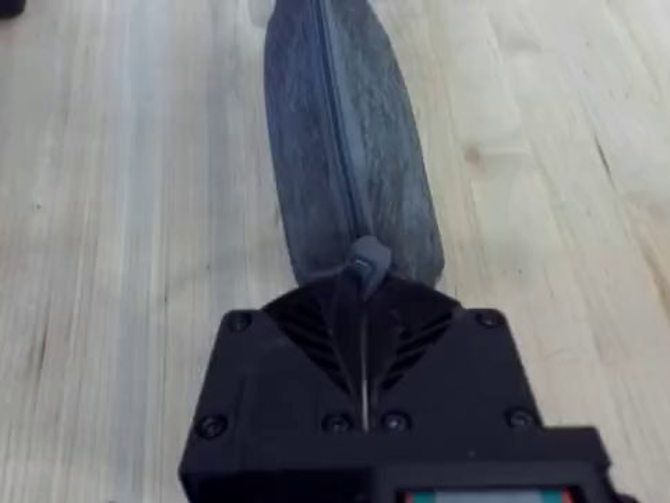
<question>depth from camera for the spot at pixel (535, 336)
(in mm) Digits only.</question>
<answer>273</answer>
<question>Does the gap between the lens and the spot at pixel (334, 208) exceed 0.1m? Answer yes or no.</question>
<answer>yes</answer>
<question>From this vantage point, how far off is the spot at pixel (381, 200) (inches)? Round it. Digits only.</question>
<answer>9</answer>
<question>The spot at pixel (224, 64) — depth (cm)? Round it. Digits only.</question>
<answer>35</answer>
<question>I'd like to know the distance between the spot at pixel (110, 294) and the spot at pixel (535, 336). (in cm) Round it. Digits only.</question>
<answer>23</answer>
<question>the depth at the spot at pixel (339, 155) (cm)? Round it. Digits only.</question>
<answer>22</answer>
